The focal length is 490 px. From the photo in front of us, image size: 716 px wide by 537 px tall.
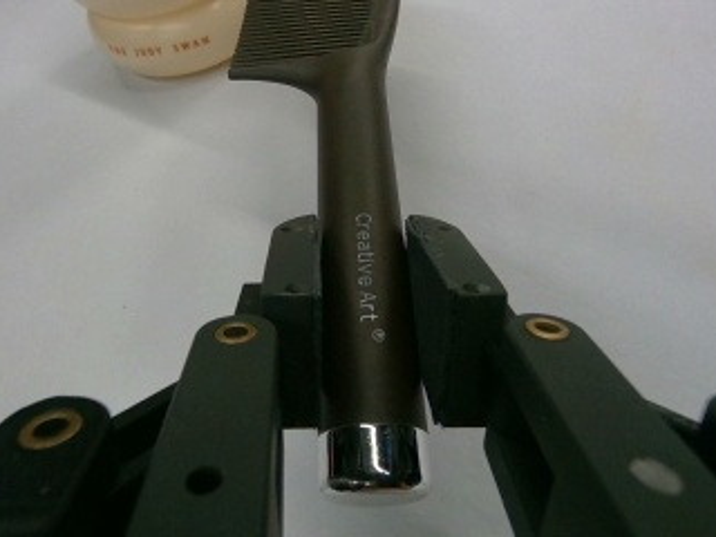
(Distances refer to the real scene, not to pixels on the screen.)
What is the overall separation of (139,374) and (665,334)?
6.37 inches

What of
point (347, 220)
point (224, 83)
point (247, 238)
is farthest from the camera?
point (224, 83)

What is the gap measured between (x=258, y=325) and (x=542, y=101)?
0.176 metres

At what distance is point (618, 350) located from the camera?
0.467 ft

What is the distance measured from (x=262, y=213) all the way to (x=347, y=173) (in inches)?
3.79

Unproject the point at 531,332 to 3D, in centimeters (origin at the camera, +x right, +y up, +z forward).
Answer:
(2.6, -1.0, 7.4)

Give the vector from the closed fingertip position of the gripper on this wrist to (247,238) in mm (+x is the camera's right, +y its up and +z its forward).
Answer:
(-44, 18, 71)

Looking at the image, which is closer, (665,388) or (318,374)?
(318,374)

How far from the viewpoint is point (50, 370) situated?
0.536ft

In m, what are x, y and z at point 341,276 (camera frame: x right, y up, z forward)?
(-0.003, -0.001, 0.091)

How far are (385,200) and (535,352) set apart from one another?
0.144 ft

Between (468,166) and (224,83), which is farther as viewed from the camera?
(224,83)

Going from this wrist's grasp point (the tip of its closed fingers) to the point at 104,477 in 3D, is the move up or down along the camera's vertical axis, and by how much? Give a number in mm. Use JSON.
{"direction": "down", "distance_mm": 19}

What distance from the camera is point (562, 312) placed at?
0.151 meters

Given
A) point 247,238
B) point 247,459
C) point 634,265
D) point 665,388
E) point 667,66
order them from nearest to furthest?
point 247,459, point 665,388, point 634,265, point 247,238, point 667,66

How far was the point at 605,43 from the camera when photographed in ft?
0.712

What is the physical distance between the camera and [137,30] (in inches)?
8.74

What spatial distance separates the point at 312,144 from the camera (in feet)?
0.680

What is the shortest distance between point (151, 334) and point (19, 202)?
0.110 meters

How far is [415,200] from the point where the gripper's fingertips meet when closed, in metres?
0.080

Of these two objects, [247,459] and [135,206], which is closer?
[247,459]

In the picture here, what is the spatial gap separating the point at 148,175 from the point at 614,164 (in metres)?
0.188

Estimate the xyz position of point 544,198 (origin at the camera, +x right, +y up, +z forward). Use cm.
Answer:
(6.6, 2.5, 17.6)

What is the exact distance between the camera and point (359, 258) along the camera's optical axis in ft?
0.305

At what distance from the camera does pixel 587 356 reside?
0.227ft

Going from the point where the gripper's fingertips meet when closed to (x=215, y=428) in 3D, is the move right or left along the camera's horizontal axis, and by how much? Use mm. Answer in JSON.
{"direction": "left", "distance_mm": 18}

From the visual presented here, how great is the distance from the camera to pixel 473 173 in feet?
0.612
